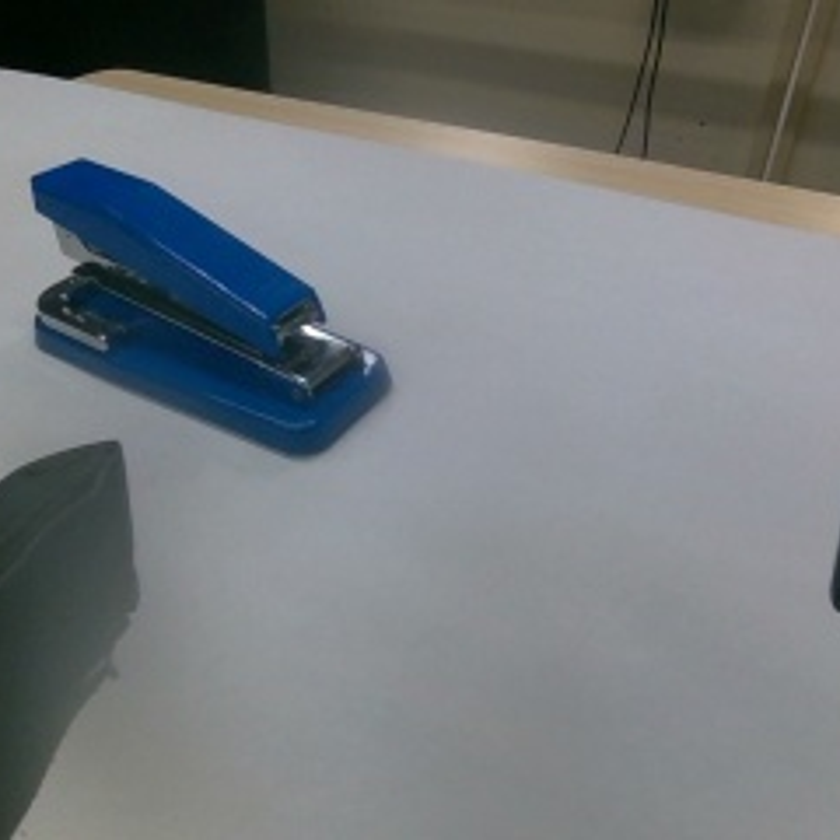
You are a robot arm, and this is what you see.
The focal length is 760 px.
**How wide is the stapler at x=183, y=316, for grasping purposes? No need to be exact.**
0.06 m.

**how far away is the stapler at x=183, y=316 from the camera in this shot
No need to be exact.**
0.25 m.

